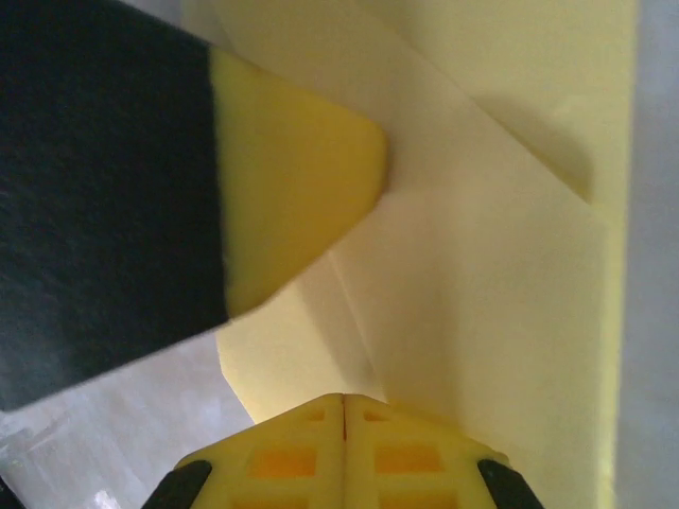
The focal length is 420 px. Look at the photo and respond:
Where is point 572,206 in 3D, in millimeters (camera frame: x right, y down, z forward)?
(36, -8, 65)

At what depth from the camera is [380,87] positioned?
7.9 cm

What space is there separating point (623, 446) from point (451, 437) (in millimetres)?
27

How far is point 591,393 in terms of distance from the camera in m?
0.07

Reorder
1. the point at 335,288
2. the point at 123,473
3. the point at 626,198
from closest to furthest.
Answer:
the point at 626,198 < the point at 335,288 < the point at 123,473

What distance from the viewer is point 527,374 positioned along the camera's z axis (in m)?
0.07

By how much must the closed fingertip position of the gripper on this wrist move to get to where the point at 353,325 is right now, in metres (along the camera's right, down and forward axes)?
(0.003, -0.021, 0.000)

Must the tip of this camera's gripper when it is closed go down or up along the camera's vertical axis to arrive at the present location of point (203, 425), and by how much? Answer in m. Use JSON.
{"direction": "down", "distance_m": 0.020}

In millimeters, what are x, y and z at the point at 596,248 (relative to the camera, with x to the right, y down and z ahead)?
(40, -2, 64)

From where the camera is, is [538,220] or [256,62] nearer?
[538,220]

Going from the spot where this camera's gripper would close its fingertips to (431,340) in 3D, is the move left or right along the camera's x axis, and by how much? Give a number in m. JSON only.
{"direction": "right", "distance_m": 0.018}

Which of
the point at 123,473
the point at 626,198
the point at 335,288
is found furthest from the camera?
the point at 123,473

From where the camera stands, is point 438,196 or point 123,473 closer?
point 438,196

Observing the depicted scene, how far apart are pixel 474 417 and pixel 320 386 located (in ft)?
0.12

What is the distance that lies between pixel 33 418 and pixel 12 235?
26.1cm

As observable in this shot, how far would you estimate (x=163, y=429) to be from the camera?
0.504 feet

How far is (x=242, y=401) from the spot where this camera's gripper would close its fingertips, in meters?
0.04

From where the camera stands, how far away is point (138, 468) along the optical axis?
173 mm

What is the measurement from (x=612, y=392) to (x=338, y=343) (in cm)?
5.4

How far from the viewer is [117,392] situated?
0.17 metres

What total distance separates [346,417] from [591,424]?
0.04 m

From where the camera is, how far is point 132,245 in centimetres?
4.9

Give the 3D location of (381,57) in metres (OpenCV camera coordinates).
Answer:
(0.008, -0.038, 0.078)

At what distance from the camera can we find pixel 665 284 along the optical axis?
0.196 feet

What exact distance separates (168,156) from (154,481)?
166 millimetres

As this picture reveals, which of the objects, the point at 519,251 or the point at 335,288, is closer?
the point at 519,251

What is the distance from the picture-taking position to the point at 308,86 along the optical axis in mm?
88
